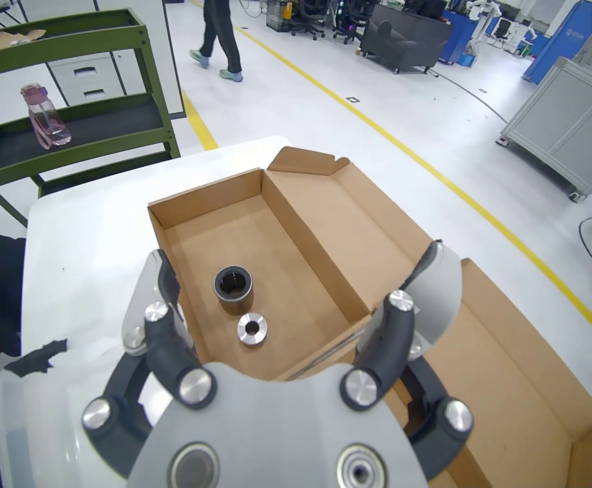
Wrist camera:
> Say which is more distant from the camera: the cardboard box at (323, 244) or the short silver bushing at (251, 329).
cardboard box
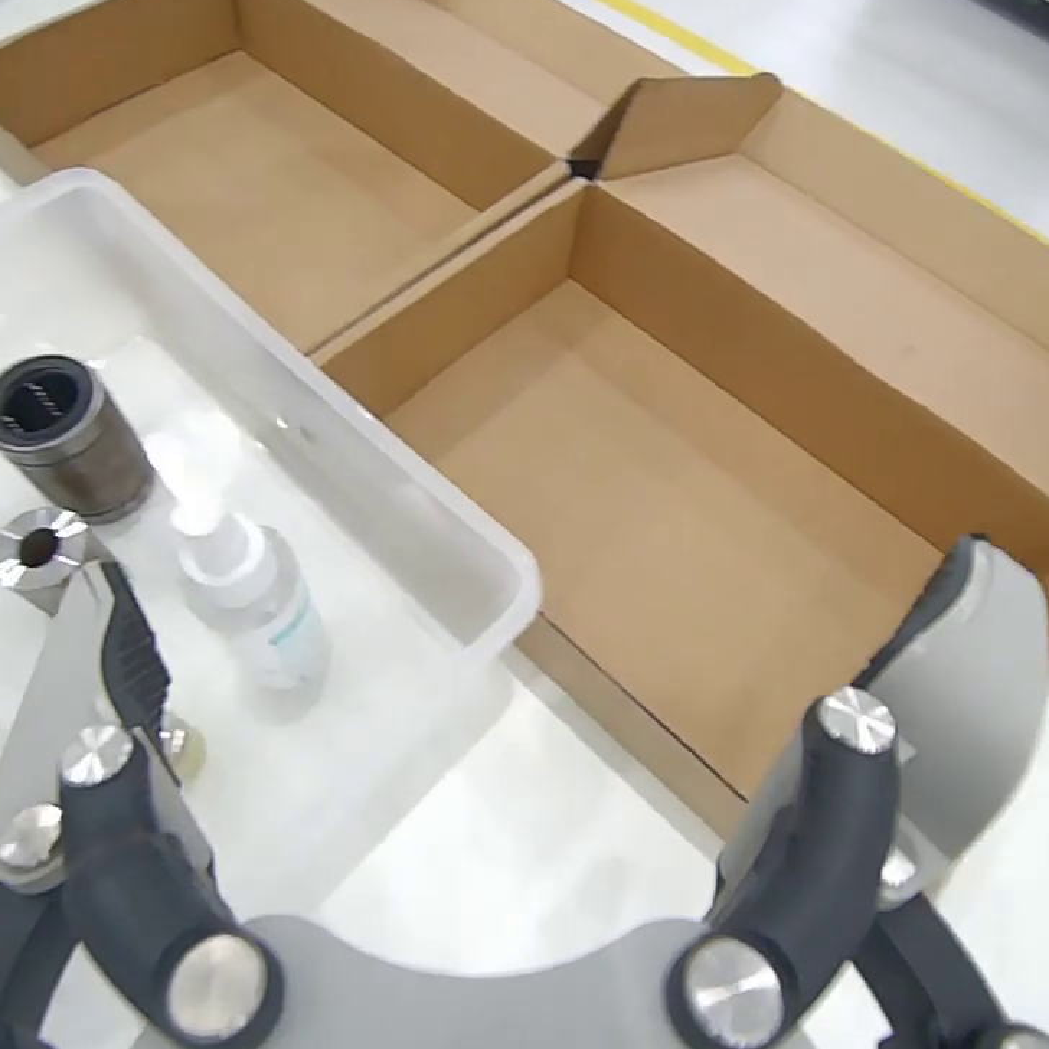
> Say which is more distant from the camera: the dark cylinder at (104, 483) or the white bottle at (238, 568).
dark cylinder
